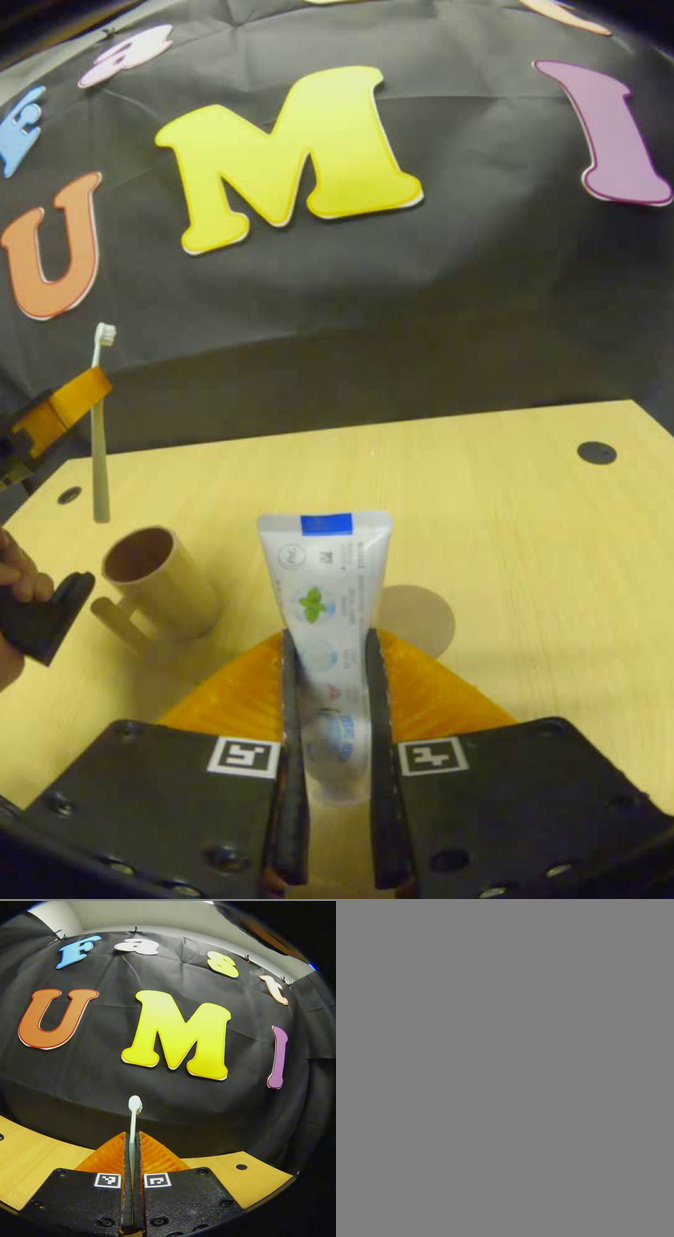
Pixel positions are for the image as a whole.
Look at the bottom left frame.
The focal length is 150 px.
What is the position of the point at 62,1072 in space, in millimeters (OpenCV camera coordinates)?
(-282, 10, 325)

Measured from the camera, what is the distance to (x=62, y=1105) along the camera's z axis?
30.7cm

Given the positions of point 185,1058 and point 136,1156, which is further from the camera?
point 185,1058

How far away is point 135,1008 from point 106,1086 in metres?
0.287

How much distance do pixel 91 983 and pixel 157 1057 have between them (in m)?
0.408

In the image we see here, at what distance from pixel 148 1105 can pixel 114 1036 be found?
237 mm

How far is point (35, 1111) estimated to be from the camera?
27.7 centimetres

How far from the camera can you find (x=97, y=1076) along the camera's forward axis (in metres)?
0.353

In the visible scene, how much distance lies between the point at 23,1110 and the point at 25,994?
1.717ft

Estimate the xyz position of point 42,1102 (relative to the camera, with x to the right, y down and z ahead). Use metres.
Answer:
(-0.339, 0.108, 0.289)

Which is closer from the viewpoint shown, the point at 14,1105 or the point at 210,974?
the point at 14,1105

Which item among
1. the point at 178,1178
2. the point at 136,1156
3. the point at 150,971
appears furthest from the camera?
the point at 150,971

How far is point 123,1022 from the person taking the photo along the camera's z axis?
15.97 inches

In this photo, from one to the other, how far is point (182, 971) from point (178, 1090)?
1.796 feet

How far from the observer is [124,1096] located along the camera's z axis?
1.191 ft

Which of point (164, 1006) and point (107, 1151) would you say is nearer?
point (107, 1151)

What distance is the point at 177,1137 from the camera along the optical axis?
383 millimetres

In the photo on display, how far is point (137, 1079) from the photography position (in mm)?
383

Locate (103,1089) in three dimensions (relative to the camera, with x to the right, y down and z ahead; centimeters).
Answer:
(-16.4, 6.1, 35.2)

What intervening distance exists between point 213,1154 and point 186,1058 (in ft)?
1.252

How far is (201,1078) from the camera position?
435mm

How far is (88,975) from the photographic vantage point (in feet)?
1.348

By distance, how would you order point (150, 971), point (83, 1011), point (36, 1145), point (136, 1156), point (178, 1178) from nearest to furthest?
1. point (178, 1178)
2. point (136, 1156)
3. point (36, 1145)
4. point (83, 1011)
5. point (150, 971)
